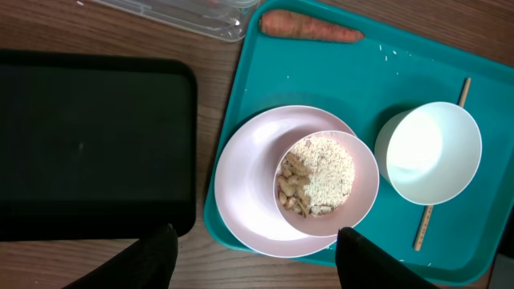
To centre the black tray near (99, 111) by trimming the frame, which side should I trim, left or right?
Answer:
Right.
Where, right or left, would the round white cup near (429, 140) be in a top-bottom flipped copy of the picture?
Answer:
Right.
